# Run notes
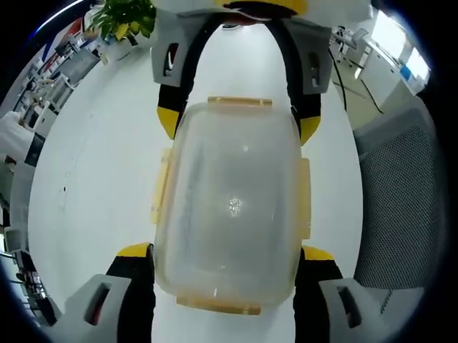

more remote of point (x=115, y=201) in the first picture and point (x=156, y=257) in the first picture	point (x=115, y=201) in the first picture
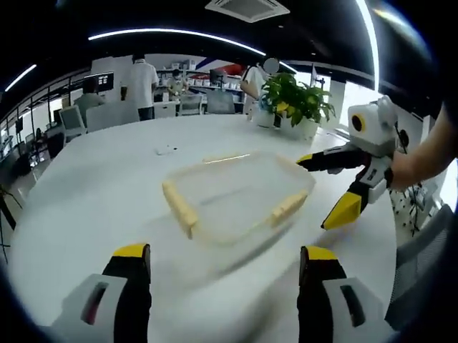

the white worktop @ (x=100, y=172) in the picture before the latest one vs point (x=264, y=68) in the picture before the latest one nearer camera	the white worktop @ (x=100, y=172) in the picture before the latest one
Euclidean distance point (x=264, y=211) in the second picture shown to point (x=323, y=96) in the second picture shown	63.9 cm
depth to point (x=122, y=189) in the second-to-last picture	18.8 cm
